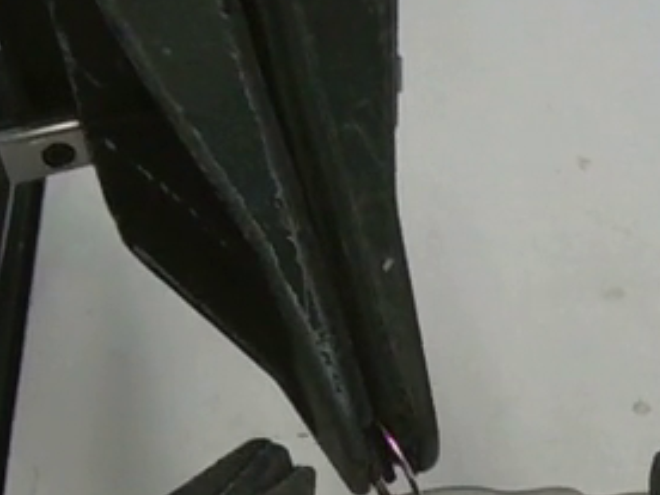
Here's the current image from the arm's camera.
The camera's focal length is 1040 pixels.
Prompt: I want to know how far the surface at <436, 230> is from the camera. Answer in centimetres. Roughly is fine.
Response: 46 centimetres.

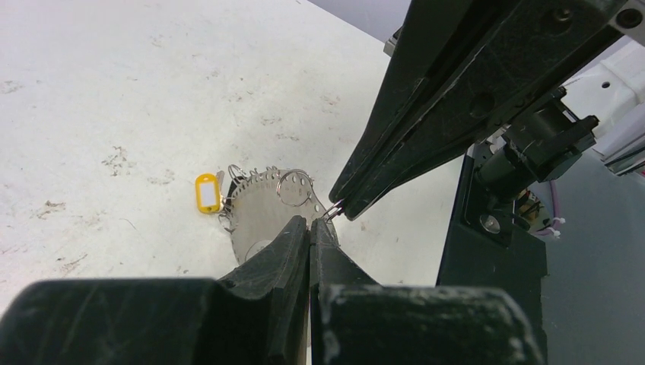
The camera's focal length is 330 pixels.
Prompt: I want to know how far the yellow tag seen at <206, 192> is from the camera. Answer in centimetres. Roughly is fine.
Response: 33 centimetres.

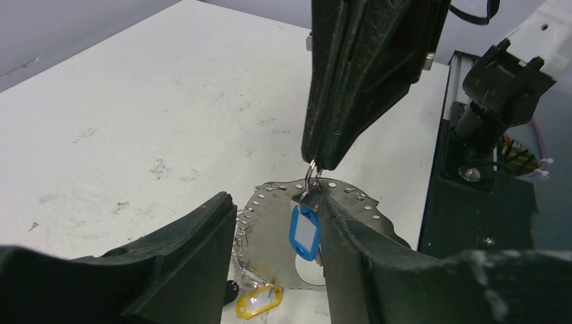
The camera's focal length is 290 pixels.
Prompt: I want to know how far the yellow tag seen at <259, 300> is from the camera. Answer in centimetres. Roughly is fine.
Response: 30 centimetres.

